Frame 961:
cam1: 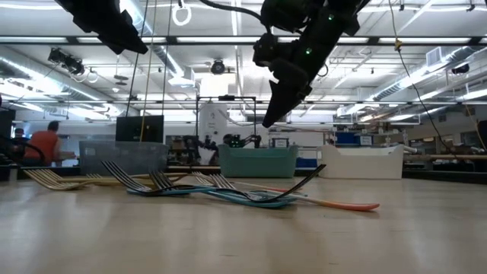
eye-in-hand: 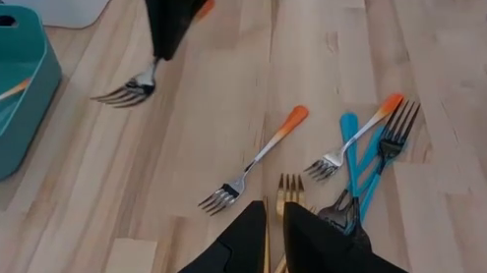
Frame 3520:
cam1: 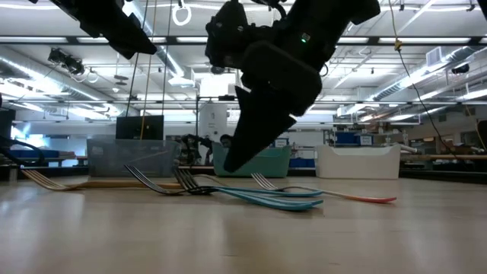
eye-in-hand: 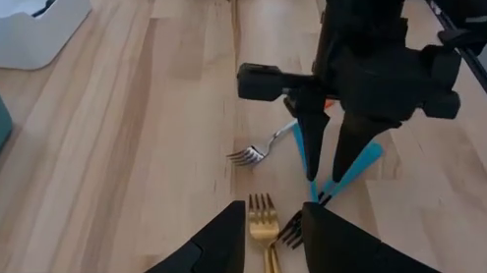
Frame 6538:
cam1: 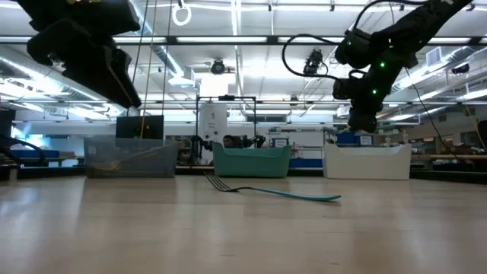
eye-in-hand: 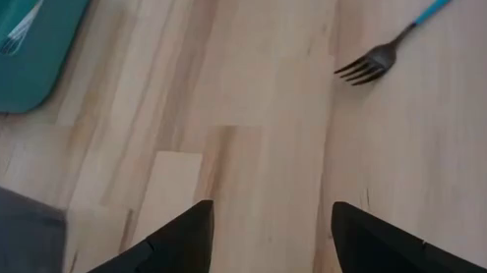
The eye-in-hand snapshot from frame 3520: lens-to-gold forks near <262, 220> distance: 29 cm
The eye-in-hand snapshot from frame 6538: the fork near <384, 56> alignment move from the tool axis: right by 9 cm; up by 5 cm
